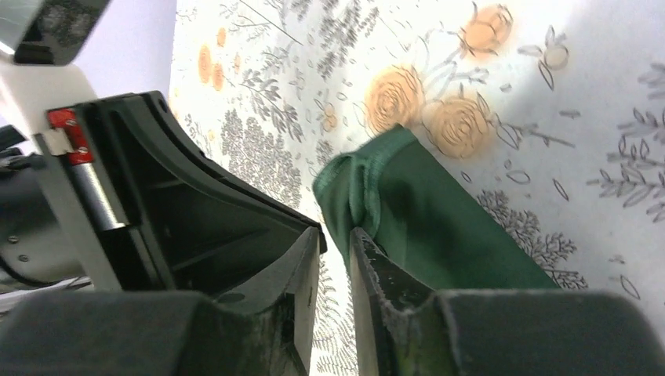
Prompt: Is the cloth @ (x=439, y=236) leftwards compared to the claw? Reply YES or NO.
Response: NO

